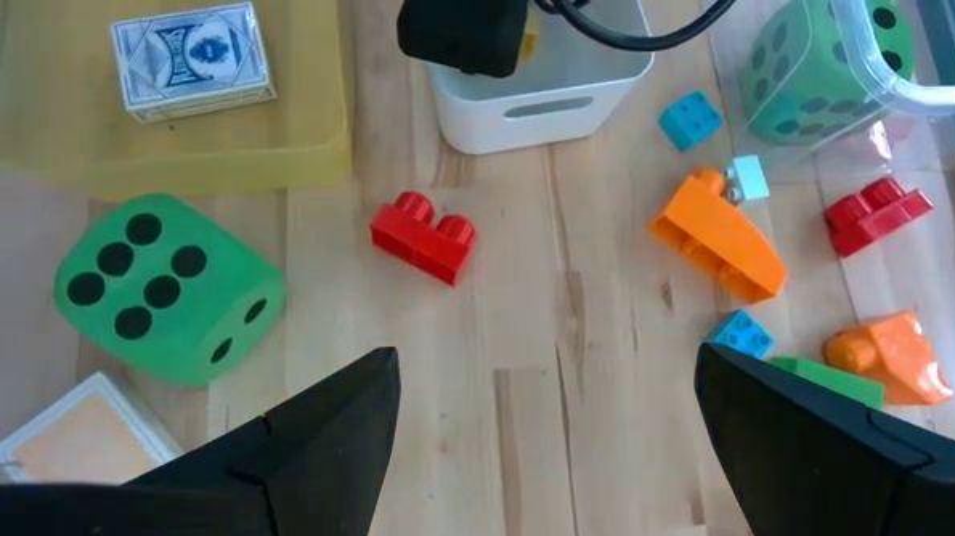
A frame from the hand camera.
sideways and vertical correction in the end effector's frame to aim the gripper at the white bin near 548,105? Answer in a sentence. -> Aligning the claw with the white bin near 548,105 in the gripper frame takes 12 mm right and 47 mm up.
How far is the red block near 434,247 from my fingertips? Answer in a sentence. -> The Euclidean distance from the gripper fingertips to the red block near 434,247 is 228 mm.
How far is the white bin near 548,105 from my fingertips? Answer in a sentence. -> The Euclidean distance from the gripper fingertips to the white bin near 548,105 is 246 mm.
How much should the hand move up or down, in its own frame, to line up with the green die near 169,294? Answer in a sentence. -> The gripper's vertical error to the green die near 169,294, expressed in its own frame, is 38 mm down.
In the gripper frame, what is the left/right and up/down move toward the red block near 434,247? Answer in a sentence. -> To line the gripper up with the red block near 434,247 in its own frame, it should move 58 mm left and 37 mm down.
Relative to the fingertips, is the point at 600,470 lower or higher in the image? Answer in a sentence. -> The point at 600,470 is lower in the image.
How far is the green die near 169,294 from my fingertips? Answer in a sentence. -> The Euclidean distance from the gripper fingertips to the green die near 169,294 is 231 mm.
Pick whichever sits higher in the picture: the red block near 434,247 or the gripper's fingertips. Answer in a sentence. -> The red block near 434,247 is higher in the picture.
